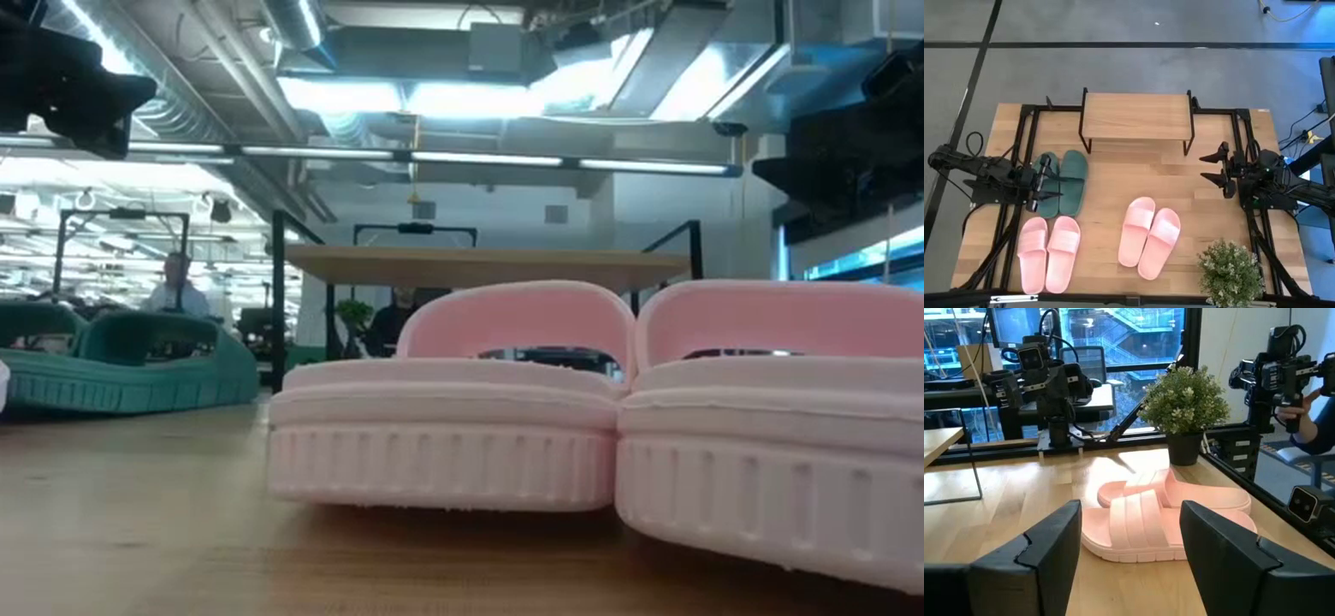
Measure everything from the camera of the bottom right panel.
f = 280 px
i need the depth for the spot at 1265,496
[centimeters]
53.3 cm.

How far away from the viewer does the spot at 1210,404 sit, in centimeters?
58.9 cm.

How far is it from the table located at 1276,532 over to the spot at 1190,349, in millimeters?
518 mm.

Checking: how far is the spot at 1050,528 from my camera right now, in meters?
0.076 m.

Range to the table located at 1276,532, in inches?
17.3 in.

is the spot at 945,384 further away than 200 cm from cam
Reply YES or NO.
NO.

